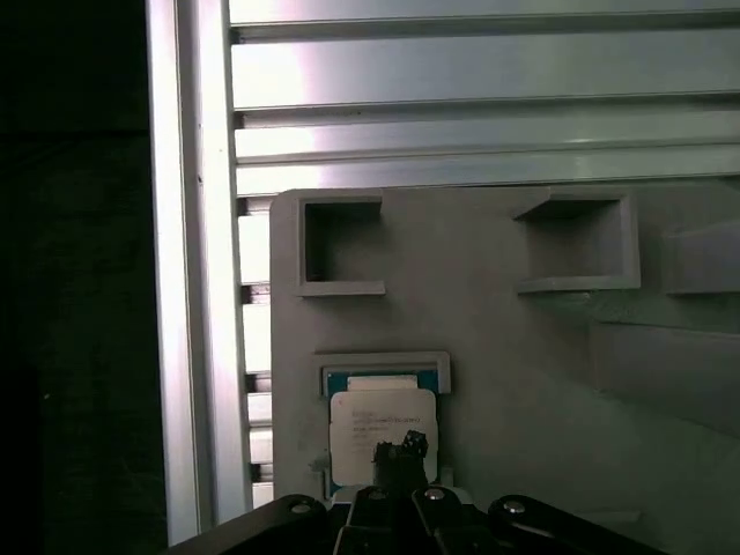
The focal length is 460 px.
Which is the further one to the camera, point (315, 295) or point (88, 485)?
point (88, 485)

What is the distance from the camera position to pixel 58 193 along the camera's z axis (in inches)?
40.55

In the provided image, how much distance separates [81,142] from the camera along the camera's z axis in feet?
3.377

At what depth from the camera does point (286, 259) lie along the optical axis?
7.97 inches

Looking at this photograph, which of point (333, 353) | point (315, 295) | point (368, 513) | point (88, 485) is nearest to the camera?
point (368, 513)

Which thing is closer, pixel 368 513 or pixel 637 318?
pixel 368 513

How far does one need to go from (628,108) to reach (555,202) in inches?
3.46

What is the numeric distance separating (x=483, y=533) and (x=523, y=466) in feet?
0.392

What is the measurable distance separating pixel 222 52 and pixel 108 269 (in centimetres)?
97.3

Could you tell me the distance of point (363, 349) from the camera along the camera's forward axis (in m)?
0.202

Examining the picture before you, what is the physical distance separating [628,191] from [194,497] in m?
0.219

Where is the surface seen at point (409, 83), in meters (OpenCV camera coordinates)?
(0.019, -0.093, 0.212)

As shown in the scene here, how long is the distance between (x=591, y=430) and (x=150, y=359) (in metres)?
1.011

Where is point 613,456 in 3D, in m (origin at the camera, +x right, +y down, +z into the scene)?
(0.110, 0.077, 0.203)

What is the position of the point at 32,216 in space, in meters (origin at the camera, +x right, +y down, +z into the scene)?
(-0.761, -0.152, 1.027)

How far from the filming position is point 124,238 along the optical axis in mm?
1031

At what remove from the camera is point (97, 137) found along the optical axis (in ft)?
3.379

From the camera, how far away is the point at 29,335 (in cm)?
101.8

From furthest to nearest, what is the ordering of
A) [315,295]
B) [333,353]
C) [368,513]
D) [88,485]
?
[88,485] > [333,353] > [315,295] > [368,513]

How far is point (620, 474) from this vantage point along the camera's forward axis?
0.667 feet

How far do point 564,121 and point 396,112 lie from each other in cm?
8.0

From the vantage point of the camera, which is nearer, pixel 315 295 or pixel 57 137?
pixel 315 295

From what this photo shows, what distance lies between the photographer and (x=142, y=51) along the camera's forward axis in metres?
1.031
